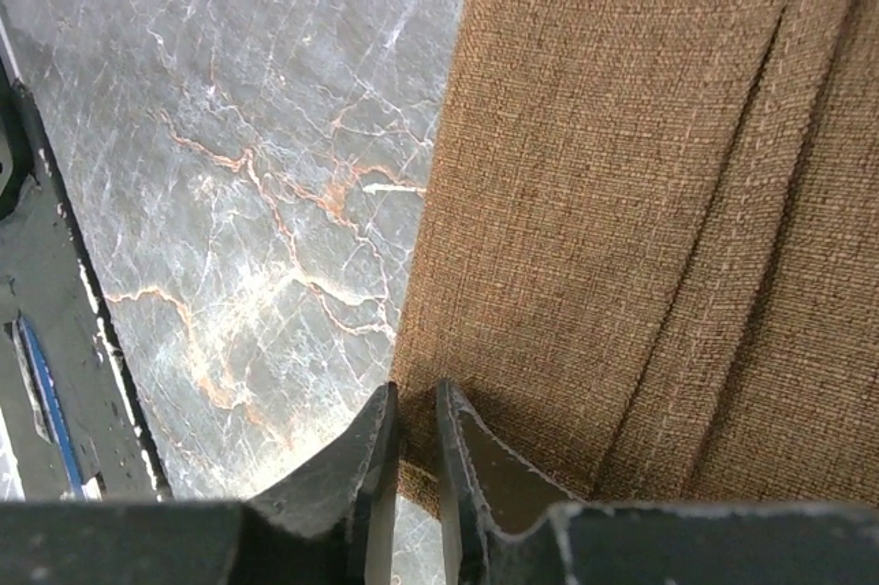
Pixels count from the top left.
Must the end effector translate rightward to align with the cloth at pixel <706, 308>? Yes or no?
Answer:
Yes
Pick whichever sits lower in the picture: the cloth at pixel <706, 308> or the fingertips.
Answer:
The fingertips
